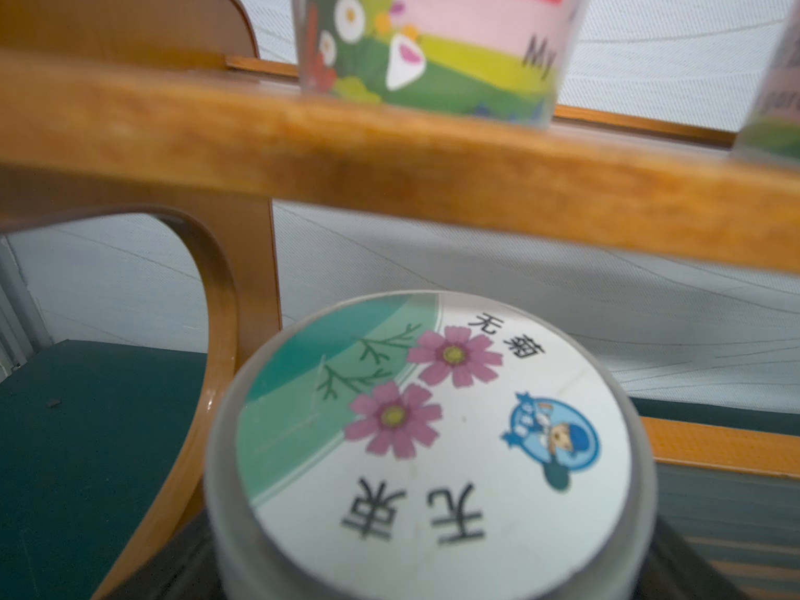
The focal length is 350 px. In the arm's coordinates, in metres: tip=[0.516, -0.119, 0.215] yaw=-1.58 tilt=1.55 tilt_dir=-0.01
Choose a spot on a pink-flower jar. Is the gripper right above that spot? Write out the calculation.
Pink-flower jar: at (460, 47)
Where the gripper would land: (428, 480)
Gap right in the image ≈ -0.007 m, after correcting for the viewing angle (in raw pixels, the point is right of the landing spot)
Gap up in the image ≈ 0.000 m
Image right, in the arm's axes = (cos(yaw), sin(yaw)) = (cos(-1.58), sin(-1.58)) = (-0.009, -1.000)
Image up, in the arm's axes = (-sin(yaw), cos(yaw)) = (1.000, -0.009)
Move = gap right × image right + gap up × image up = -0.007 × (-0.009, -1.000) + 0.000 × (1.000, -0.009) = (0.000, 0.007) m
New position = tip + move = (0.516, -0.119) + (0.000, 0.007) = (0.516, -0.112) m
Length of the move = √(0.000² + 0.007²) = 0.007 m
Lined up (within 0.02 m)? 0.007 < 0.02, so yes
